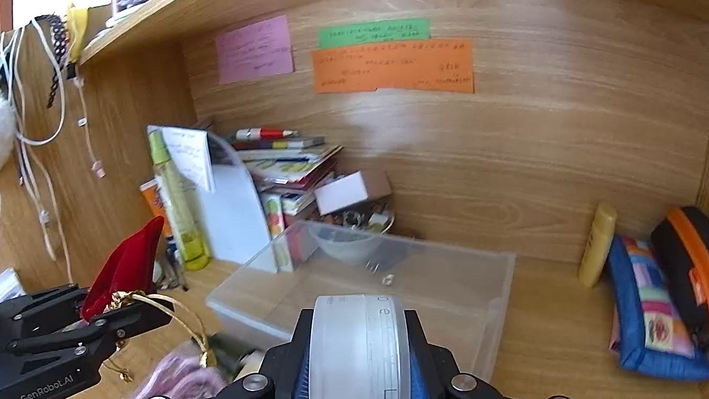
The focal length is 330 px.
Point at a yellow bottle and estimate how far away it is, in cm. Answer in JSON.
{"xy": [601, 235], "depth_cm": 29.3}
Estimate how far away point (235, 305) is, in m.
0.321
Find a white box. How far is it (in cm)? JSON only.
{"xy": [367, 184], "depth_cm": 38.5}
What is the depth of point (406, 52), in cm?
33.6
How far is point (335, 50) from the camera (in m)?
0.368
